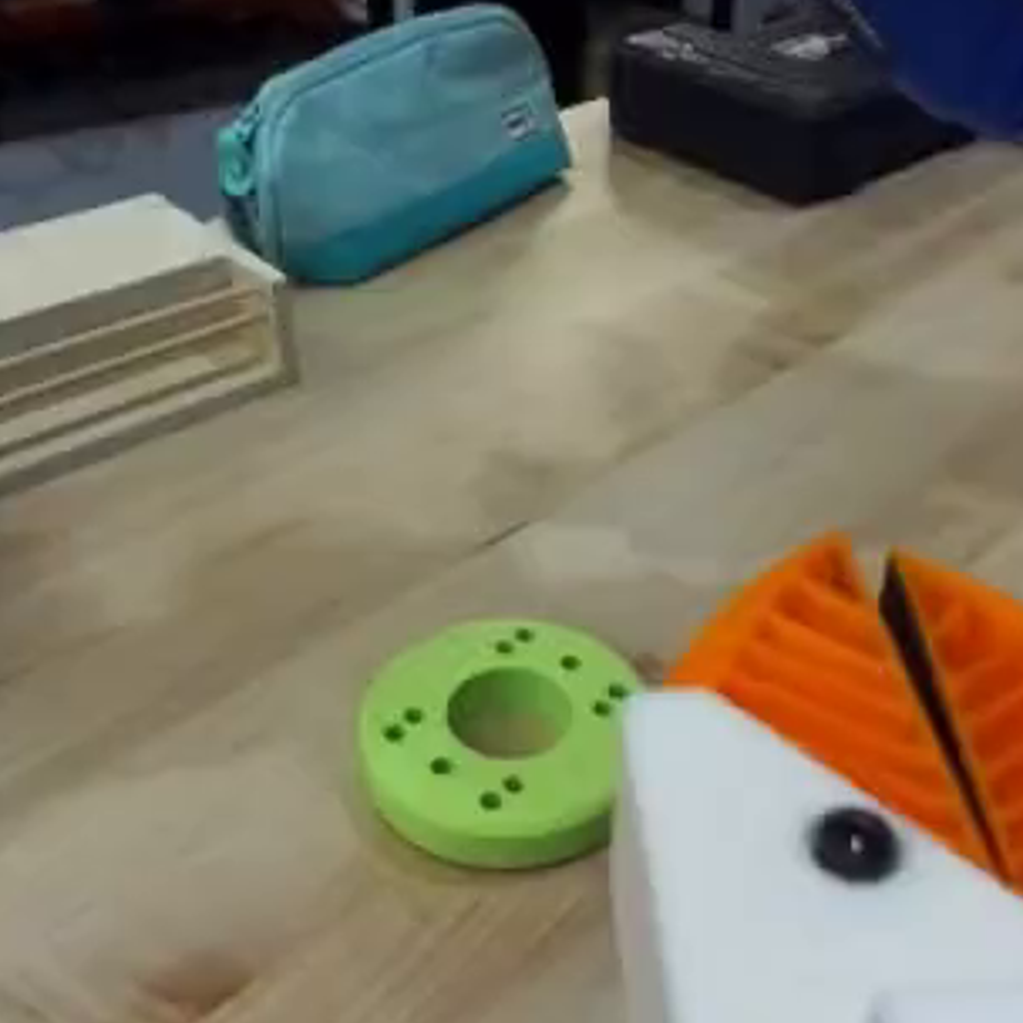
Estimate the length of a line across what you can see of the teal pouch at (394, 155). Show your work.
Actual size ≈ 10.6 cm
Endpoints: (343, 44), (434, 242)
Size in pixels = √((434 − 343)² + (242 − 44)²) = 218 px
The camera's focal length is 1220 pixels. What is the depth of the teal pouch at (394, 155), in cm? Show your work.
Depth = focal length × actual size / size in pixels = 1220 × 10.6 / 218 = 59.3 cm
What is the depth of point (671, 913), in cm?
11.1
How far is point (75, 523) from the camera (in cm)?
45.9
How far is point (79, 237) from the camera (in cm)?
53.4
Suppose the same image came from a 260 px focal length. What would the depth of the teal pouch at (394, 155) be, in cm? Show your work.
Depth = focal length × actual size / size in pixels = 260 × 10.6 / 218 = 12.6 cm
